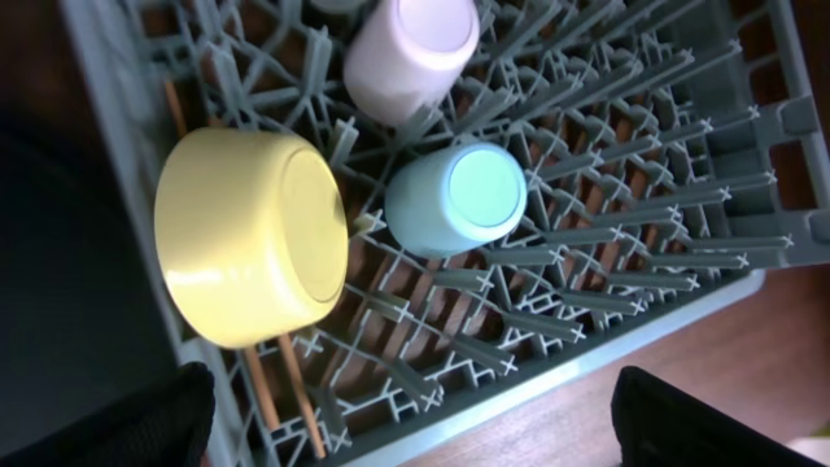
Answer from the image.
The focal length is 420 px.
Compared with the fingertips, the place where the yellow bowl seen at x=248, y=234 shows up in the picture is higher.
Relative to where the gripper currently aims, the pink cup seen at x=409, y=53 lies 0.2 centimetres left and 6.4 centimetres up.
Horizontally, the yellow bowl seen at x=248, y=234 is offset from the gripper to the left.
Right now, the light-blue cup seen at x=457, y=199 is 15.1 centimetres from the gripper tips.
